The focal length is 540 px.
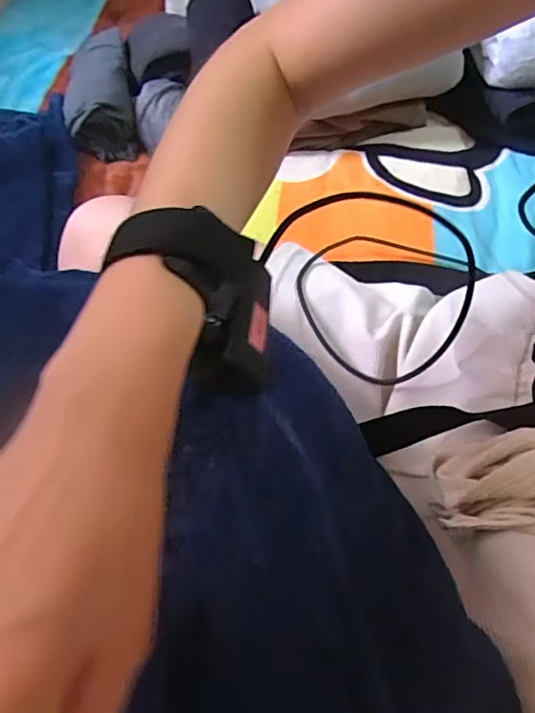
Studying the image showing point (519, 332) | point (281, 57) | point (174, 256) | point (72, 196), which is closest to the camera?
point (174, 256)

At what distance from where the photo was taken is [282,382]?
417 millimetres

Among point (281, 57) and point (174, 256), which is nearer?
point (174, 256)

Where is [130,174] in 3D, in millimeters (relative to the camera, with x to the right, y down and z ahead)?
(-183, -244, 705)

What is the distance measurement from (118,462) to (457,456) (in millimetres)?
248

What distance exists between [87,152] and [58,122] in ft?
0.169

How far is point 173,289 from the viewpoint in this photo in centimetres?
21.4

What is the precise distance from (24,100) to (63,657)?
0.785m

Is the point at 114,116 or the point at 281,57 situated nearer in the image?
the point at 281,57

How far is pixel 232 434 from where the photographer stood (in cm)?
42.1

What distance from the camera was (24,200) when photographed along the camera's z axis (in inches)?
25.11

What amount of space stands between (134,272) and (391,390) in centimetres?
28.1

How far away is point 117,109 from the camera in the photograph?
0.685 metres

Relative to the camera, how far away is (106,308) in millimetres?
210

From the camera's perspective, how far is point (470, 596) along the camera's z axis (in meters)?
0.350

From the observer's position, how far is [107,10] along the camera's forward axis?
91.5 centimetres

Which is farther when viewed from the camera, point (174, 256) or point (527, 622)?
point (527, 622)

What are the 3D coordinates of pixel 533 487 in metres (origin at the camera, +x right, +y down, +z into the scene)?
(0.149, 0.072, 0.316)

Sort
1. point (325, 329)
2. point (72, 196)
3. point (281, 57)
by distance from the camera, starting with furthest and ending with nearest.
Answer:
point (72, 196) > point (325, 329) > point (281, 57)

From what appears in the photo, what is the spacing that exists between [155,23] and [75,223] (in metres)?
0.385

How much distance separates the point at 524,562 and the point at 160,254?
0.909 ft

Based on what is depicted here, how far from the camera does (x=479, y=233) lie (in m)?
0.683

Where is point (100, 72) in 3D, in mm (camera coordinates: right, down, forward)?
(-224, -383, 697)
